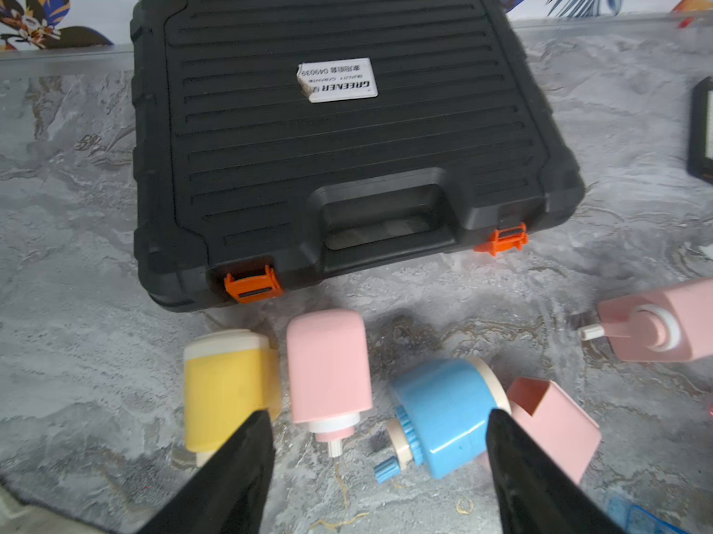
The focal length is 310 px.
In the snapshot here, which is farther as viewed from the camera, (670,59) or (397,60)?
(670,59)

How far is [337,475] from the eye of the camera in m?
0.264

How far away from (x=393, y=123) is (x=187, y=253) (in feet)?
0.604

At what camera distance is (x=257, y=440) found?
0.093 meters

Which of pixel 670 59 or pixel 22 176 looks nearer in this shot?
pixel 22 176

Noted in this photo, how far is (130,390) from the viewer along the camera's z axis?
0.276 m

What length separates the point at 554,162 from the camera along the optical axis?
0.833 feet

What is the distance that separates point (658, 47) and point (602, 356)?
43.7cm

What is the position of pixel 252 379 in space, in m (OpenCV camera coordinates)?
(-0.065, 0.067, 0.210)

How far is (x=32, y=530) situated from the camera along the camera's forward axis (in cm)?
24.3

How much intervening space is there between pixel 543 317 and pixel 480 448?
155 millimetres

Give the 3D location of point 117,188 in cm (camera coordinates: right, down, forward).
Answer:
(-23.0, -7.2, 32.0)

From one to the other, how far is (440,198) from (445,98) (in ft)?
0.288

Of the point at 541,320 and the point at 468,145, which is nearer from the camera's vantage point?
the point at 468,145

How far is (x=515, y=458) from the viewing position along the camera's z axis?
0.261ft

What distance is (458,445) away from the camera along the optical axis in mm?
200

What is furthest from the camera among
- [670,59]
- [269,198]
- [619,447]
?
[670,59]

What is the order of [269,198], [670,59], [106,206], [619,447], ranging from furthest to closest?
[670,59]
[106,206]
[619,447]
[269,198]

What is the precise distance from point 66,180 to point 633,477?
58.2 cm

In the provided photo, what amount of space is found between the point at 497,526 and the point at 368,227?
10.38 inches

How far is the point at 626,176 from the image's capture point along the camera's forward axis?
13.55 inches

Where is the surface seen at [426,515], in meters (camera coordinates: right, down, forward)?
(0.057, 0.187, 0.258)

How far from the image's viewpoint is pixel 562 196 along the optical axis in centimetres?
25.0
